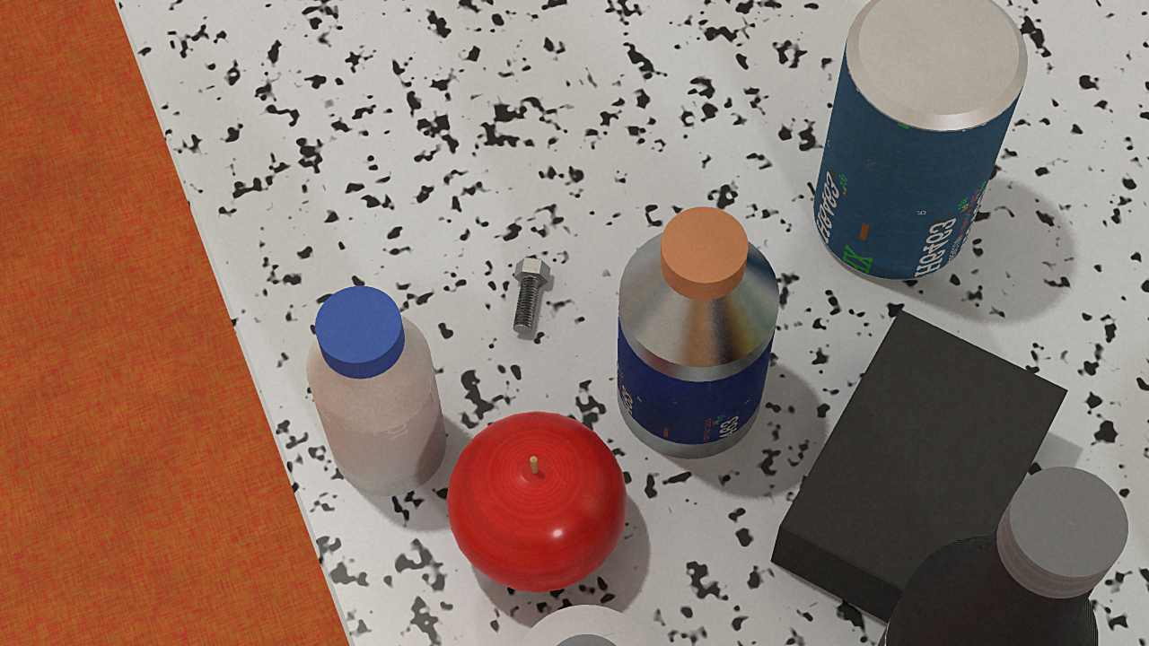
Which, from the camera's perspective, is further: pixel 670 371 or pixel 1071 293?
pixel 1071 293

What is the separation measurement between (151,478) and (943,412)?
39.98 inches

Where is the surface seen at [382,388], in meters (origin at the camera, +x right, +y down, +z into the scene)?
(-0.068, 0.023, 0.644)

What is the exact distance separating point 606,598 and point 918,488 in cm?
12.5

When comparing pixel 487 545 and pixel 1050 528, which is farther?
pixel 487 545

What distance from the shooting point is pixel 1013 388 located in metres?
0.691

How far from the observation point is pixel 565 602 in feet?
2.288

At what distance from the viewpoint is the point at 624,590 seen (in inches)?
27.53

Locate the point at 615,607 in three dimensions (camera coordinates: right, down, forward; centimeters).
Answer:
(1.6, 10.9, 69.6)

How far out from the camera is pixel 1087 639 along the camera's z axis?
52.6cm

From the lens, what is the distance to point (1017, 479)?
0.675 meters

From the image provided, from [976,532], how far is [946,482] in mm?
22

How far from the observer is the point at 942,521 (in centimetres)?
66.8

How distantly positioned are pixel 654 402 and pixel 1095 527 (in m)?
0.244

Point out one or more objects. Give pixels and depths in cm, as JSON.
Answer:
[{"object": "can", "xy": [916, 132], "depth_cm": 65.5}, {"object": "bottle", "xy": [695, 335], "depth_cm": 64.1}]

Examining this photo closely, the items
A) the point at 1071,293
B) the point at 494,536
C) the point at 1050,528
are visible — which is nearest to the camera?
the point at 1050,528

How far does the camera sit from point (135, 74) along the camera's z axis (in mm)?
1753

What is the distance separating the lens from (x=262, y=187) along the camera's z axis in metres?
0.782
